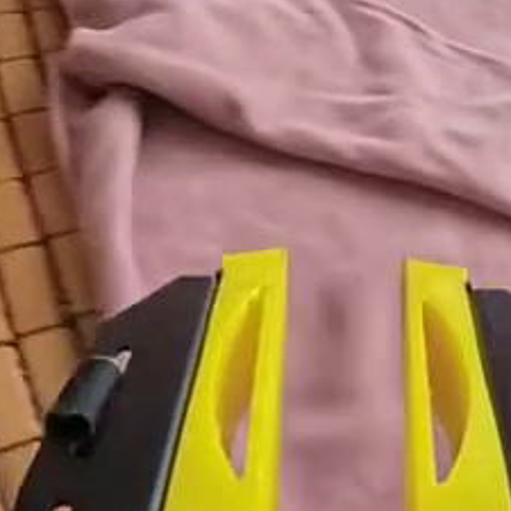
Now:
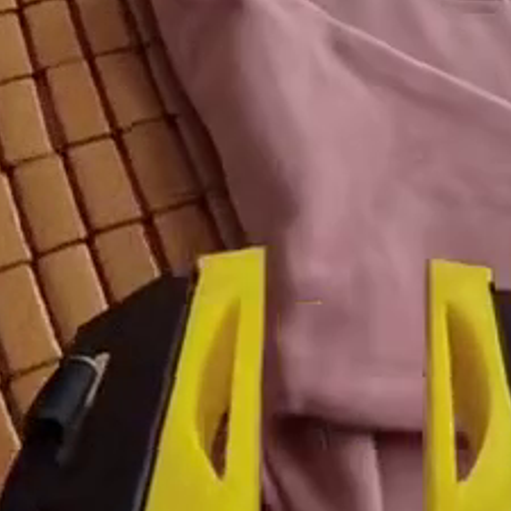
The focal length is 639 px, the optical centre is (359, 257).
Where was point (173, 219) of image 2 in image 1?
[7, 23]
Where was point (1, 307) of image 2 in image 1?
out of view
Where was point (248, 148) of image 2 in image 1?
out of view
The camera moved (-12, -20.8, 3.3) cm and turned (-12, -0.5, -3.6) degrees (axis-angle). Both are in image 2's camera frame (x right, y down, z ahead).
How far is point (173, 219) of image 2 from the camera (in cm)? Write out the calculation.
In image 1: (7, 23)
Lens distortion: too large to triangulate
Depth by eye ≈ 27.3 cm
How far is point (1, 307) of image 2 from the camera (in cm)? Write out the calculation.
In image 1: out of view, so can't triangulate
Depth by eye ≈ 23.7 cm
